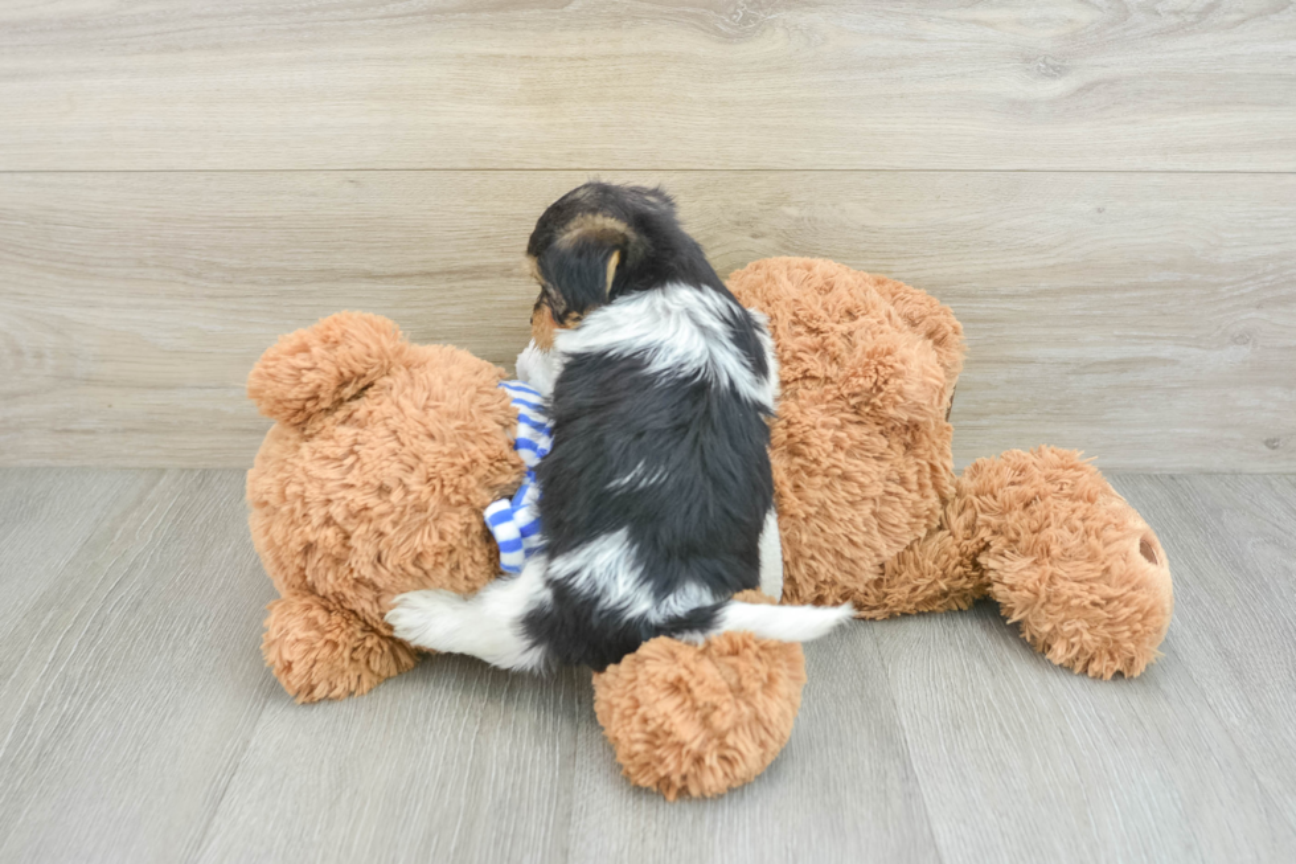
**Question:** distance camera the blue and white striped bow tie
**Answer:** I'd say 49.2 centimetres.

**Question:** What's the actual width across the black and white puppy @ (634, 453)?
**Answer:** Looks like 9.0 centimetres.

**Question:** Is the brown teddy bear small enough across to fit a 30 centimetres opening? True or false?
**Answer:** True

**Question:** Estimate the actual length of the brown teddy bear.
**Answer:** Roughly 41.6 centimetres.

